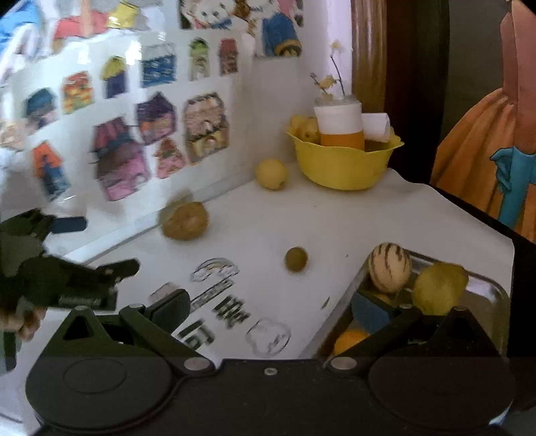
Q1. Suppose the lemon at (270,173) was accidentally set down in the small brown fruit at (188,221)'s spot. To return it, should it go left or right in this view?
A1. right

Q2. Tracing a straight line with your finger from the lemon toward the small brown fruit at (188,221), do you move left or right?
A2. left

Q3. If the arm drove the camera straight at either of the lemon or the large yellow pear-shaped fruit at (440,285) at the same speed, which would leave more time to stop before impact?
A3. the lemon

